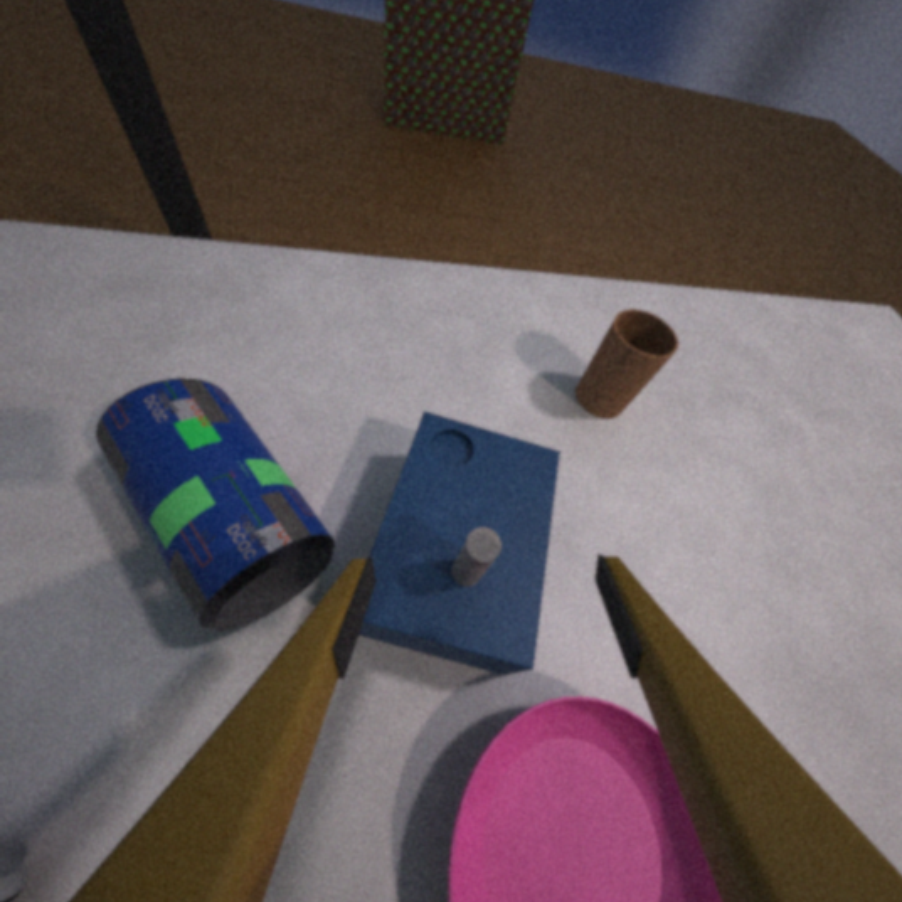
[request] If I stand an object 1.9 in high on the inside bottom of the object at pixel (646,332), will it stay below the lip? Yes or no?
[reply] Yes.
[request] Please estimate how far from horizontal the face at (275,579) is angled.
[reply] About 90 deg.
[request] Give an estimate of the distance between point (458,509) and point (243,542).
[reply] About 3.9 in.
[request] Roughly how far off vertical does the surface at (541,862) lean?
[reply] About 90 deg.
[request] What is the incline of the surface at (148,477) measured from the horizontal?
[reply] About 33 deg.
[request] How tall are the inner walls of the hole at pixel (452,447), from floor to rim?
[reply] About 0.2 in.
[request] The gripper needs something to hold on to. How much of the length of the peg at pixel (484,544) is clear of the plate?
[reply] About 1.6 in.
